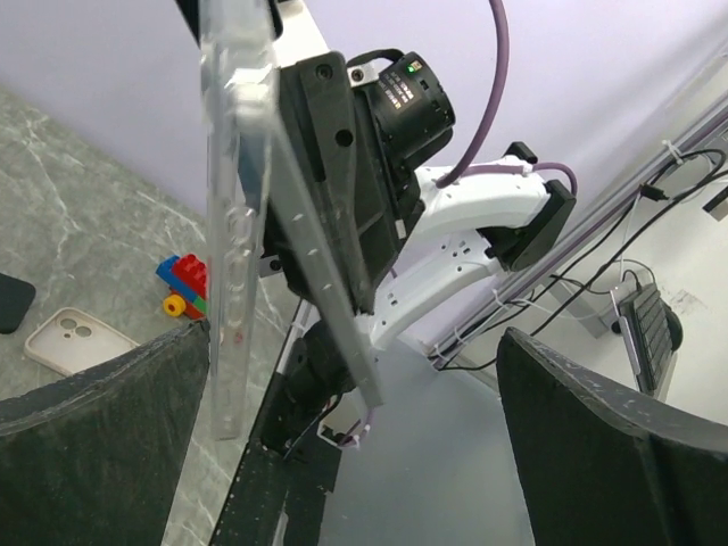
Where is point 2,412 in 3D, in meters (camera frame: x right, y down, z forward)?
(-0.059, 0.023, 0.081)

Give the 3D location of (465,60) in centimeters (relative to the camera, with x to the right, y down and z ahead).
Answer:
(15.2, -31.5, 72.6)

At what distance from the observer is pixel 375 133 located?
251 mm

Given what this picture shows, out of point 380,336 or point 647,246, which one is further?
point 647,246

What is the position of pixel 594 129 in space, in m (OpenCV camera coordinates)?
(0.373, -0.233, 0.784)

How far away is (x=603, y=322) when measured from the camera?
2.801ft

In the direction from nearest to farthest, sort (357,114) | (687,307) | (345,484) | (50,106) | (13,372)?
(357,114) < (13,372) < (345,484) < (50,106) < (687,307)

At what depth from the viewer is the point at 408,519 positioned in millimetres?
659

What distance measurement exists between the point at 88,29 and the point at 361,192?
72.4cm

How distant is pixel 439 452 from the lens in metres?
0.792

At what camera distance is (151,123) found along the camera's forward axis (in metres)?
0.803

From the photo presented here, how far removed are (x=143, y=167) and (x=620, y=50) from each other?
78.5cm

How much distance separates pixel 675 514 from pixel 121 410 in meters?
0.094

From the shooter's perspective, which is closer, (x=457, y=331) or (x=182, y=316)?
(x=182, y=316)

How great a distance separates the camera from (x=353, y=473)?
0.654 m

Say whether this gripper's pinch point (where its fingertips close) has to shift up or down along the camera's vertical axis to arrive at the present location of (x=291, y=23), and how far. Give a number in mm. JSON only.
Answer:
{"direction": "up", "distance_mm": 139}

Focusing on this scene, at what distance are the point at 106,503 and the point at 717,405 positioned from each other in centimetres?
153.8

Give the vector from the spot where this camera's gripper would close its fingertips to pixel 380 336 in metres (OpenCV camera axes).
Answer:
(0.023, 0.057, 0.441)

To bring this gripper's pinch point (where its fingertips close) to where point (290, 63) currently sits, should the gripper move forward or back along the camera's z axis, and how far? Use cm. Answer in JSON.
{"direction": "forward", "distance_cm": 8.4}

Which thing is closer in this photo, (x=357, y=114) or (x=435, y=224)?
(x=357, y=114)

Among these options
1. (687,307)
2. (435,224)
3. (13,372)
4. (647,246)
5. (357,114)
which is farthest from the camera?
(687,307)

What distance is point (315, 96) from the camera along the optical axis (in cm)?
21.7

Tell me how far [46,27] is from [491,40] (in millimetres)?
665

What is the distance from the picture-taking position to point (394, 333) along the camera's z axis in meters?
0.602

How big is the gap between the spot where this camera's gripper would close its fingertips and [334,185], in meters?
0.076

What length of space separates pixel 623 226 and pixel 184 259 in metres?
0.671

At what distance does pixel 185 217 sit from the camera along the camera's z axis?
2.649 ft
